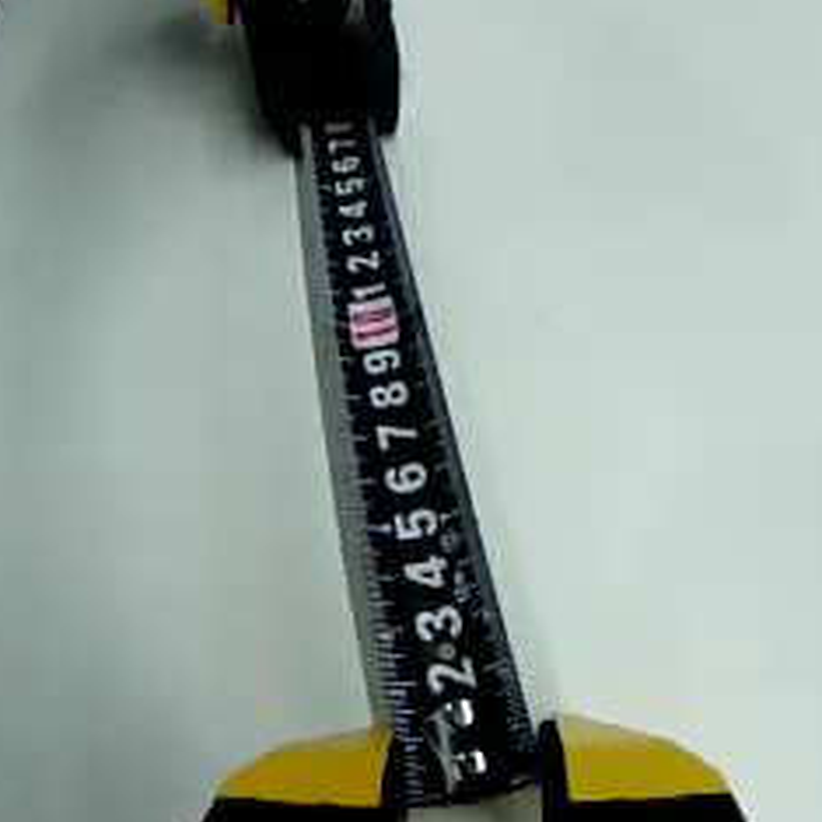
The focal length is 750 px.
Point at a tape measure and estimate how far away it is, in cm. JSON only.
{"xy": [435, 638], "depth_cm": 12.9}
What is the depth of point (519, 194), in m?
0.202
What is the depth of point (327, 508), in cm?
15.2
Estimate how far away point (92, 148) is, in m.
0.236
